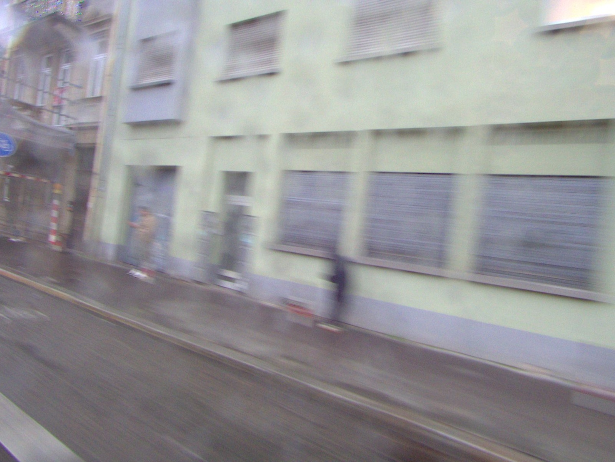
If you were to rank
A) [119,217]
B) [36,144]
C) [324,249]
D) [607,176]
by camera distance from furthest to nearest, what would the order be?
[36,144], [119,217], [324,249], [607,176]

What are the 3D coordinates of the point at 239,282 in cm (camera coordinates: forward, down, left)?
(856, 111, 151)

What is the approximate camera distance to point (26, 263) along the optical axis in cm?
1264

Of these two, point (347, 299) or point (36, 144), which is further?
point (36, 144)

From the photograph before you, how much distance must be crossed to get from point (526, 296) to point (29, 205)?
14.4m

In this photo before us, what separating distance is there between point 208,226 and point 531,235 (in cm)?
691

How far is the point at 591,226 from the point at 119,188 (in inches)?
455

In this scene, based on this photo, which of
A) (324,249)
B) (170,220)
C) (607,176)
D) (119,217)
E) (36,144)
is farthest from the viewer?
(36,144)

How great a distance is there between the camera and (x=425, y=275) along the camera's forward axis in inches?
246

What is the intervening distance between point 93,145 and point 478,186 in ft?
39.8

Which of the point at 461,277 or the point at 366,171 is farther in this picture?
the point at 366,171

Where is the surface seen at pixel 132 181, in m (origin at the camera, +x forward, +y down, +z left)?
(11.67, -1.40, 5.20)

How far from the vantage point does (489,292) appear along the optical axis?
567cm

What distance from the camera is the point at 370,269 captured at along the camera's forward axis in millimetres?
6831

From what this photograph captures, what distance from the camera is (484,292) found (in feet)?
18.8

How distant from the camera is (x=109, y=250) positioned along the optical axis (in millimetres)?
11592

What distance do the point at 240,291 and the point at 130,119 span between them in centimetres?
612

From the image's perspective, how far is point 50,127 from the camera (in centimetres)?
1249

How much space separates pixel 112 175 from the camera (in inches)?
468

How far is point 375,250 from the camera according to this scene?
703 cm

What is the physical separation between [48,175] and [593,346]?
598 inches

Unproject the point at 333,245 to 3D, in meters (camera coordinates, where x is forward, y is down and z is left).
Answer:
(7.56, 0.28, -0.53)
